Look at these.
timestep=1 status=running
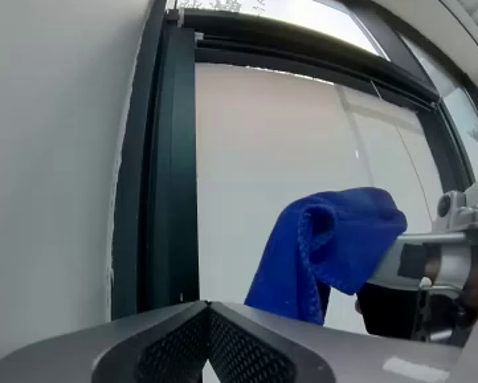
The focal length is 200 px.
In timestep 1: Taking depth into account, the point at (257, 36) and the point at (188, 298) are 471 mm apart.
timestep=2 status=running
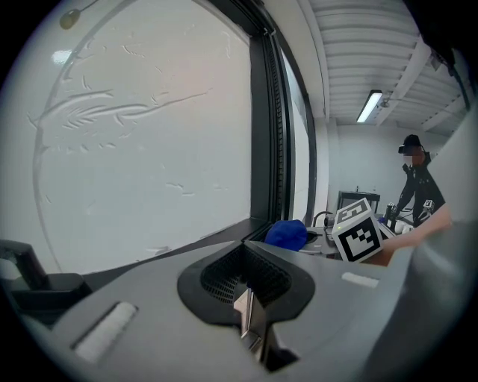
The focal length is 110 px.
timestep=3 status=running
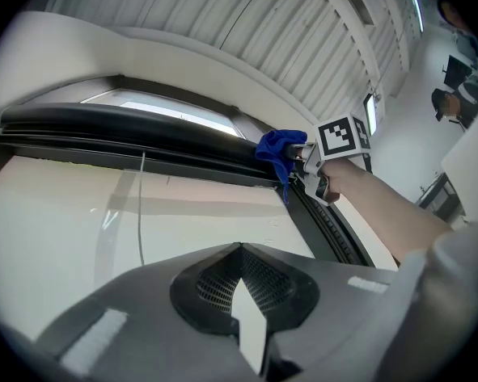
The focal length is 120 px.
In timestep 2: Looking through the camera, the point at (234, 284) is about 86 mm away.
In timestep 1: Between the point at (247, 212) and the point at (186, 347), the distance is 243 mm.
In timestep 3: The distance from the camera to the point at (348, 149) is 134 mm.
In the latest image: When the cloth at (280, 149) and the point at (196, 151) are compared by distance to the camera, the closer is the point at (196, 151).
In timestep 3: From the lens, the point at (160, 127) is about 161 mm away.
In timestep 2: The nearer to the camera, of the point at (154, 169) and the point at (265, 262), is the point at (265, 262).
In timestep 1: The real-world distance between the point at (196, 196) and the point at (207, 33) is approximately 338 mm.
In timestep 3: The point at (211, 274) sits 69 mm from the camera.
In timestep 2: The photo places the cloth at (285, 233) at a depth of 191 mm.
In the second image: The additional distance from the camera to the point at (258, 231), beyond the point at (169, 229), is 91 mm.
